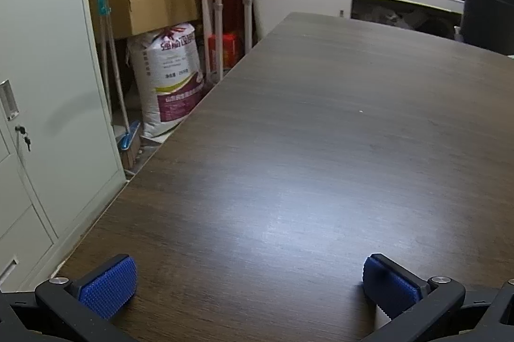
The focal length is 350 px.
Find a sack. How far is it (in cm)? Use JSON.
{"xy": [163, 56], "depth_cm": 142.3}
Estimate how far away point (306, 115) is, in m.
0.268
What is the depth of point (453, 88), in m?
0.328
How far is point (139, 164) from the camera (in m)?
1.411
